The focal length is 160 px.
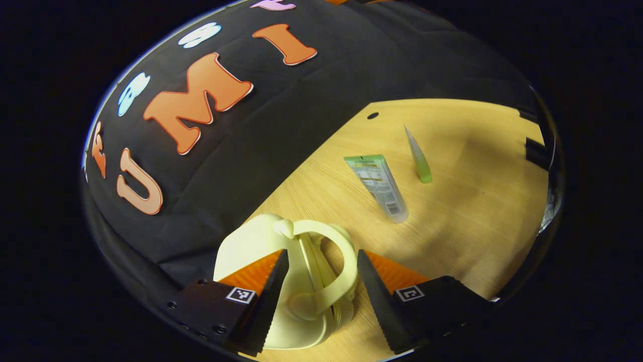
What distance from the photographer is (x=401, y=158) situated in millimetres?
345

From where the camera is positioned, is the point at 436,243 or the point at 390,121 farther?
the point at 390,121

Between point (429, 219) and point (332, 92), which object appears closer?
point (429, 219)

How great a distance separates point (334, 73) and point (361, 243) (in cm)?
62.8

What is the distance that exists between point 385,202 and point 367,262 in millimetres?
108

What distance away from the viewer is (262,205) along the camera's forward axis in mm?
661

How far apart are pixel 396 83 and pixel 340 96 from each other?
0.24 meters

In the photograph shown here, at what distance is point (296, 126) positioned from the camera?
0.62 m

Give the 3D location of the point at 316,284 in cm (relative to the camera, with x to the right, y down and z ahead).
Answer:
(-0.6, 13.2, 15.3)

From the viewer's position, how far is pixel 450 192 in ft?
0.69

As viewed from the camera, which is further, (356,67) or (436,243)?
(356,67)

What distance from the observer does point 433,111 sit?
1.196 ft

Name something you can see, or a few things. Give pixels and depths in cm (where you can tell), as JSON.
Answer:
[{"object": "slim green tube", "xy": [419, 160], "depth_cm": 21.0}, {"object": "small pale cream suitcase", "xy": [251, 241]}, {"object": "wooden table", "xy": [477, 211]}]

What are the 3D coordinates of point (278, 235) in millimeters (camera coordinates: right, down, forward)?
(-59, 79, 204)

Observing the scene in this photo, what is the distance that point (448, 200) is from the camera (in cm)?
20.7

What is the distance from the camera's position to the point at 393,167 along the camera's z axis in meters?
0.34

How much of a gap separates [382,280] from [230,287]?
95 mm

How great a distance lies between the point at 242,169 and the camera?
0.60 metres
